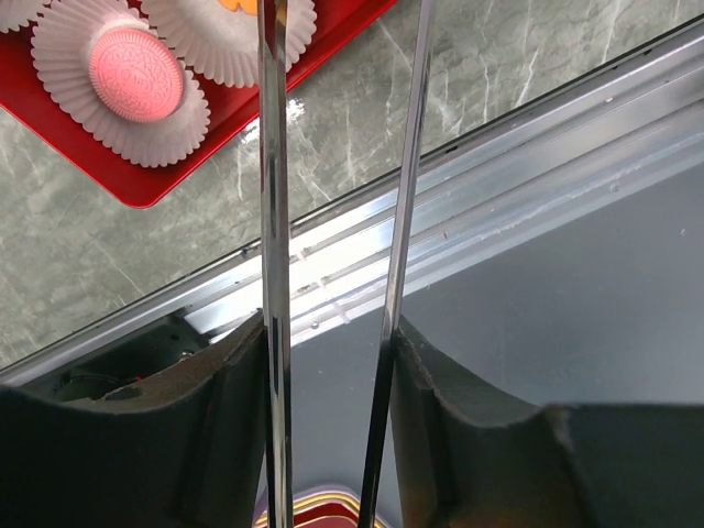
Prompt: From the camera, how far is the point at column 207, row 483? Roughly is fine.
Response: 8 centimetres.

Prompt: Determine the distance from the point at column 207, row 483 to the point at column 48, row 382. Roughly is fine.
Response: 35 centimetres.

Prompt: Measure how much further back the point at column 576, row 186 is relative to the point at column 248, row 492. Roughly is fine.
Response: 19 centimetres.

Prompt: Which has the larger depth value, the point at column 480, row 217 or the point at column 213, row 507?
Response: The point at column 480, row 217.

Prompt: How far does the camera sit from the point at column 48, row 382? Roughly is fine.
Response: 34 centimetres.

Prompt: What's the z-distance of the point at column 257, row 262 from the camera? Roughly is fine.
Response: 31 centimetres.

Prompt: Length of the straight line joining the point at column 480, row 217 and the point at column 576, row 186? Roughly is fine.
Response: 7 centimetres.

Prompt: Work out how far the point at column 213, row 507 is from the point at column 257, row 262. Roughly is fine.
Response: 23 centimetres.

